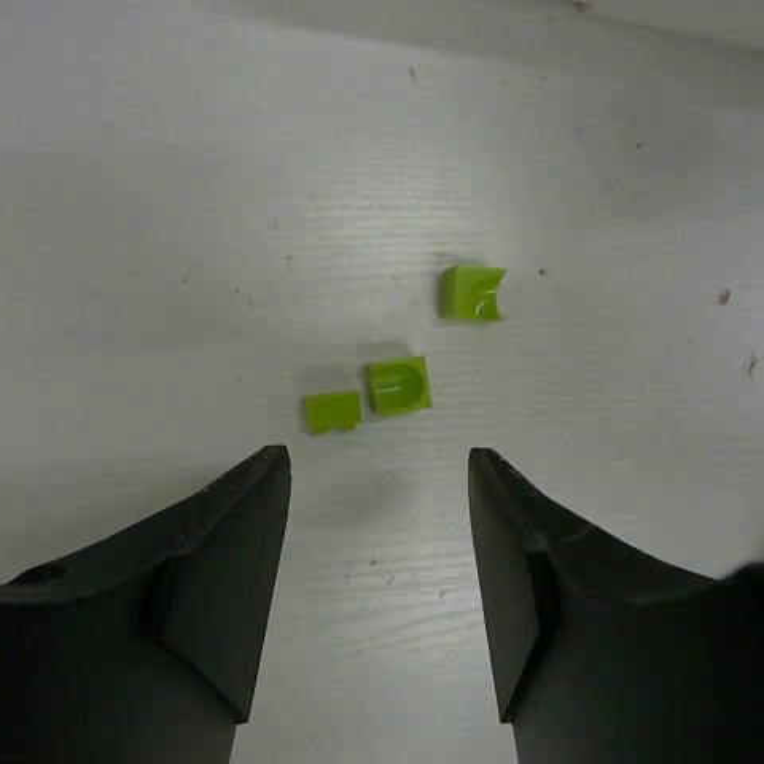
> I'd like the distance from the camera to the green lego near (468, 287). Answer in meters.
0.187 metres
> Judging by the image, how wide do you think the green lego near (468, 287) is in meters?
0.017 metres
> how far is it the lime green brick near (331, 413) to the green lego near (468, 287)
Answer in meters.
0.055 metres
